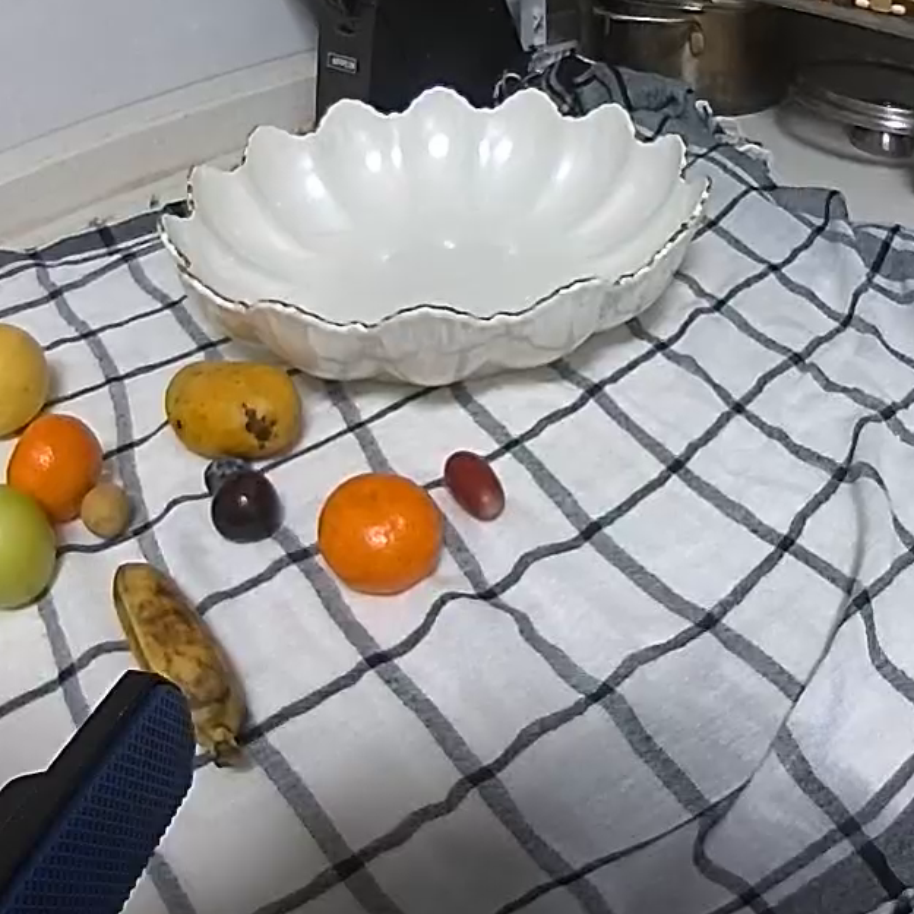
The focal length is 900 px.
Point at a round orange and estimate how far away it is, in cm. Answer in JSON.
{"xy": [383, 531], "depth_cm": 31.3}
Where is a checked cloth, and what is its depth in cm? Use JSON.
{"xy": [562, 822], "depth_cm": 25.5}
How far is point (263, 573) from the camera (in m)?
0.335
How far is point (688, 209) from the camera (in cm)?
44.9
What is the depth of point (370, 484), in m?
0.324
